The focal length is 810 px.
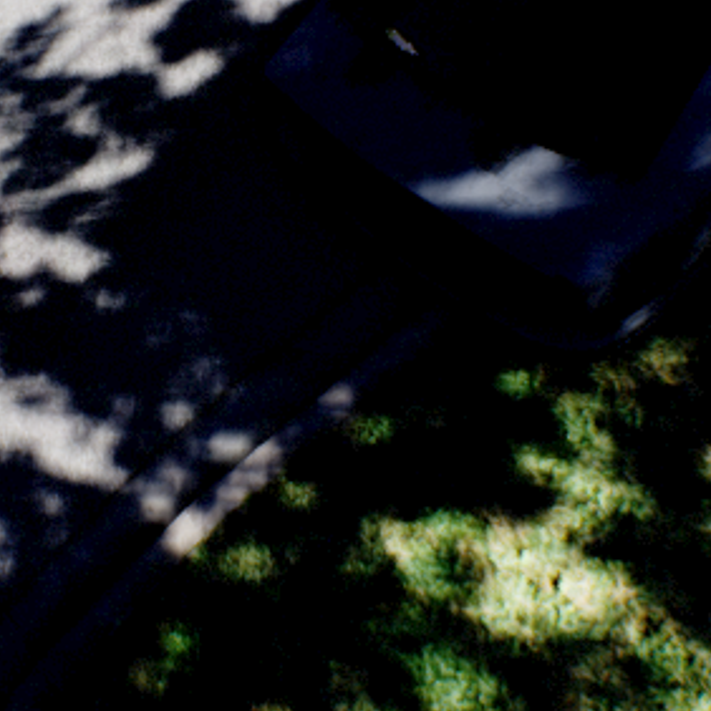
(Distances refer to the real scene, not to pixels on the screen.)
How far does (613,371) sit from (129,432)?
7.51 ft

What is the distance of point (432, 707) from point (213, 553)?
106cm

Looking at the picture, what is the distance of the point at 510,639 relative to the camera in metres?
3.53

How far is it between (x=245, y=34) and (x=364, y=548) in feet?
10.0

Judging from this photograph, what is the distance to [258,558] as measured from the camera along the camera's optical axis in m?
3.75

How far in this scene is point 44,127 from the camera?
4799 mm

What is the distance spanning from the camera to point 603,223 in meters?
2.74

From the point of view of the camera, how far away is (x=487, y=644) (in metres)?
3.54

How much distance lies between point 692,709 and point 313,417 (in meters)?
1.72

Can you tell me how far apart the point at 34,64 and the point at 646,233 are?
162 inches

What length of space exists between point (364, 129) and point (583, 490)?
1724mm

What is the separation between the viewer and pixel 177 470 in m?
4.05

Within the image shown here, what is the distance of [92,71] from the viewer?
4866 mm

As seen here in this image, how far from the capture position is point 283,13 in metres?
4.74

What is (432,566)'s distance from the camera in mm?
3644

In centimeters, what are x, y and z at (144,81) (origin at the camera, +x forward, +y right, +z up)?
(477, -133, 173)

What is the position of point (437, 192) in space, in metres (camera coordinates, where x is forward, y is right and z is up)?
(2.89, 0.28, 0.59)

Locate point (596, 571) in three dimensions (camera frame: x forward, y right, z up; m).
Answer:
(3.56, 0.89, -0.79)
